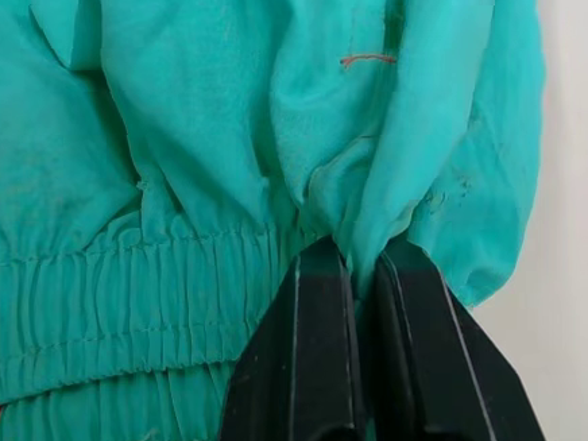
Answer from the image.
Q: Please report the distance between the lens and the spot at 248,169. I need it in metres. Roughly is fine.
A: roughly 0.11 m
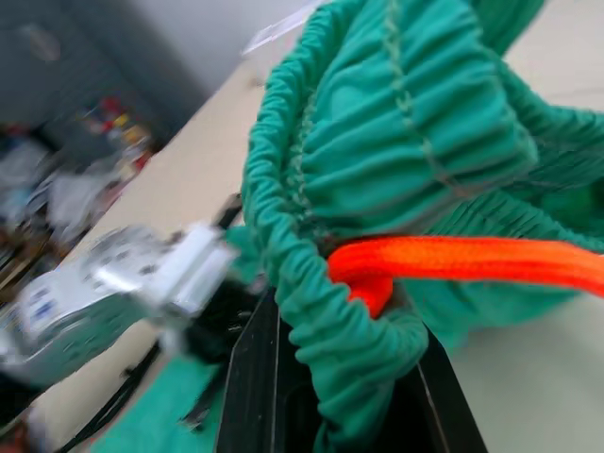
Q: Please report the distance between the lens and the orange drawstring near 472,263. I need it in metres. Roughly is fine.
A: roughly 0.06 m
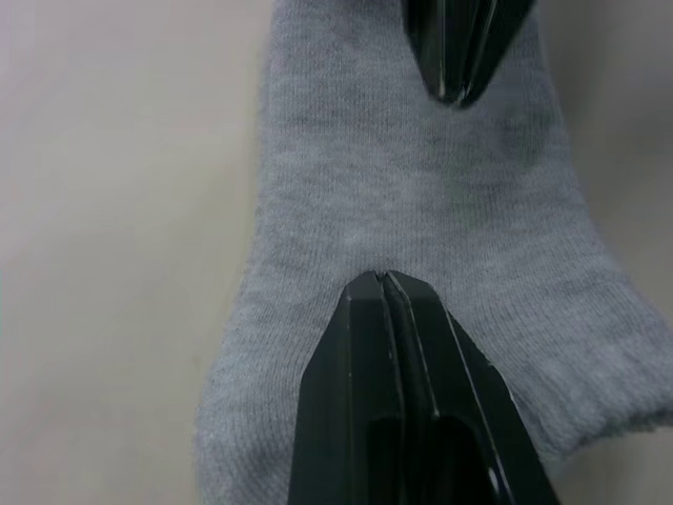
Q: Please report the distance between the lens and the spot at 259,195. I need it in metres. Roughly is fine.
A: roughly 0.10 m
